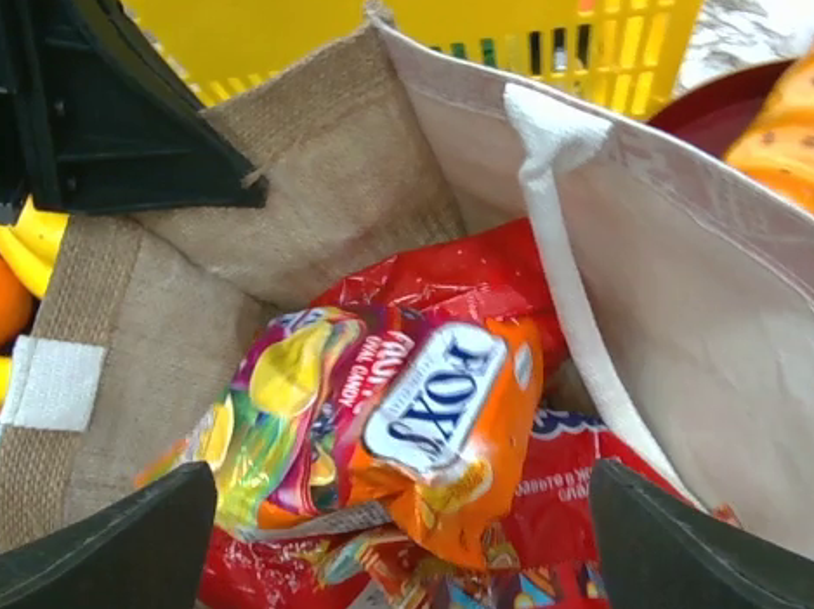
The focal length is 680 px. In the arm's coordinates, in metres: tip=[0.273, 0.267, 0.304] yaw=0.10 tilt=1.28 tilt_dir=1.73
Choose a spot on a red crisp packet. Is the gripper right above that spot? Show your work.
Red crisp packet: pixel (481, 278)
Going straight down, the gripper lands at: (479, 563)
Gap right in the picture ≈ 0.007 m
Gap up in the picture ≈ 0.125 m
Picture right, in the arm's axes = (cos(yaw), sin(yaw)) = (cos(0.10), sin(0.10)) = (0.995, 0.100)
Picture up, in the arm's axes = (-sin(yaw), cos(yaw)) = (-0.100, 0.995)
Move = gap right * picture right + gap up * picture up = 0.007 * (0.995, 0.100) + 0.125 * (-0.100, 0.995) = (-0.006, 0.125) m
Target = tip + move = (0.273, 0.267) + (-0.006, 0.125) = (0.267, 0.392) m
Distance to move = sqrt((-0.006)^2 + 0.125^2) = 0.125 m
Lined up (within 0.02 m)? 0.125 >= 0.02, so no
